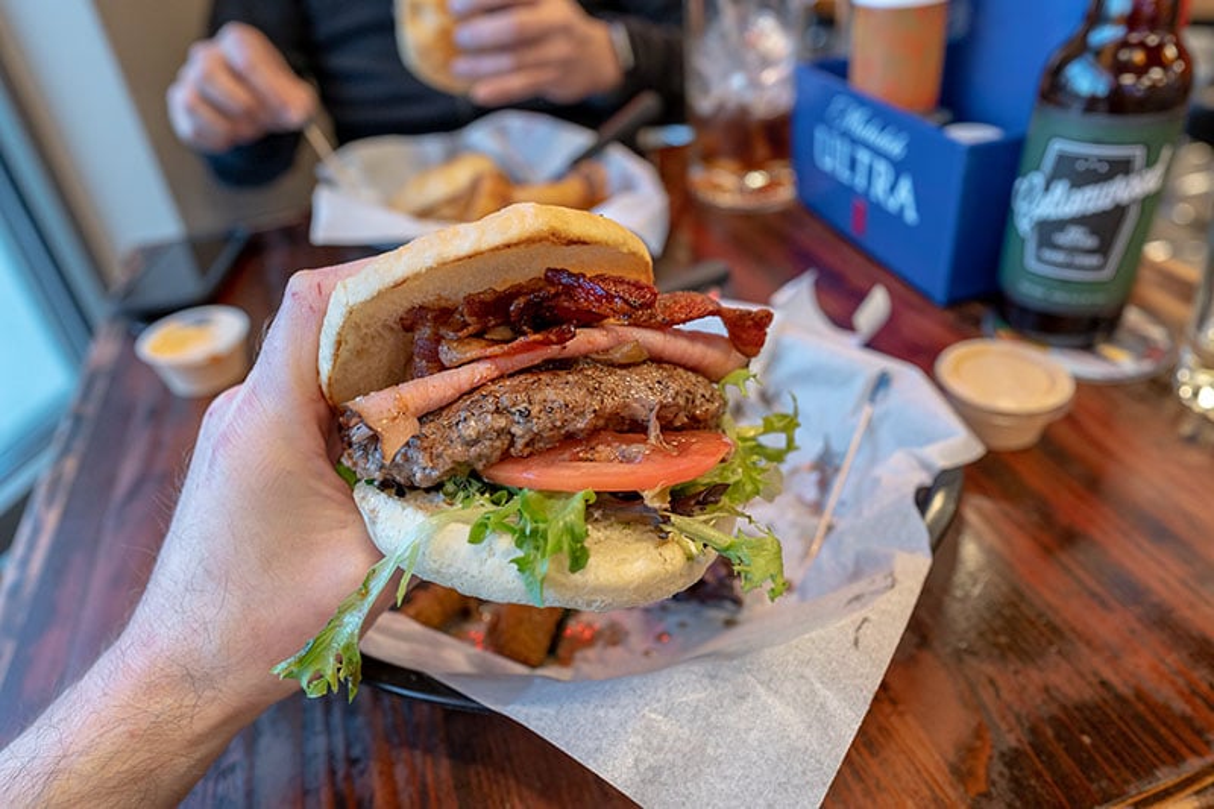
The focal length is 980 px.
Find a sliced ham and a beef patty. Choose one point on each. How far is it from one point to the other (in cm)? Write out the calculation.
Sliced ham: at (584, 343), depth ≈ 28.1 cm
Beef patty: at (540, 418), depth ≈ 26.6 cm
Gap in the image plane ≈ 2.4 cm
Depth gap = 28.1 - 26.6 = 1.5 cm
Total distance = √(gap in the image plane² + depth gap²) = √(2.4² + 1.5²) = 2.8 cm
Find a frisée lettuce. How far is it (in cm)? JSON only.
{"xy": [569, 535], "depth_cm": 24.8}
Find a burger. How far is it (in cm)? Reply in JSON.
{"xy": [540, 422], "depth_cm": 26.6}
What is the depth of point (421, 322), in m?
0.284
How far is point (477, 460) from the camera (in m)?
0.269
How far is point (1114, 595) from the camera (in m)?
0.332
